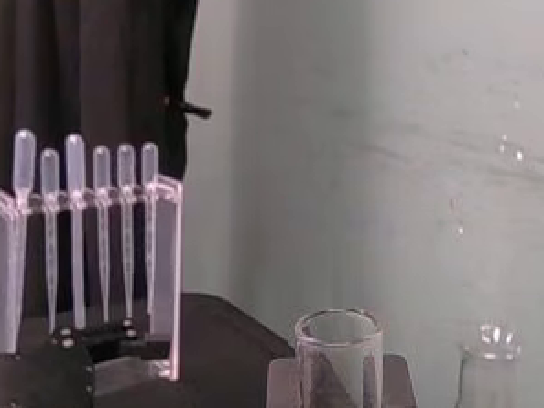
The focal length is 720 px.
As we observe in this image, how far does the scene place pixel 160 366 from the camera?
2.372 feet

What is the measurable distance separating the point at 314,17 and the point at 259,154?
305mm

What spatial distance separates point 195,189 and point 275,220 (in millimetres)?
331

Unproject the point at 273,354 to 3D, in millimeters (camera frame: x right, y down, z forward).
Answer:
(2, 155, 775)

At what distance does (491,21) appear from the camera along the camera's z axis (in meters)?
0.847

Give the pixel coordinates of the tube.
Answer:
(339, 379)

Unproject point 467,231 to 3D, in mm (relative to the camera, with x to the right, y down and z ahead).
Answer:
(252, 34, 926)

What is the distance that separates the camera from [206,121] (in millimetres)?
1527

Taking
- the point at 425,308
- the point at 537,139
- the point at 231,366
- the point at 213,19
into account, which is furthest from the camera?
the point at 213,19

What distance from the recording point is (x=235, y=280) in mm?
1489

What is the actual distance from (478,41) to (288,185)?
0.498 metres

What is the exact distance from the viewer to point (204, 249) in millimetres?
1597

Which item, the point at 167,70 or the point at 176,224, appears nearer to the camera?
the point at 176,224

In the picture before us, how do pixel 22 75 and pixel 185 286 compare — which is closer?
pixel 22 75

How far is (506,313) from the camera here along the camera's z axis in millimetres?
890

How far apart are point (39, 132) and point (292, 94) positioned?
0.421 m

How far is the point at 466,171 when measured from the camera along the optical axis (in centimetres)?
91.5

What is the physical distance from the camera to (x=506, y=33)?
0.831 meters
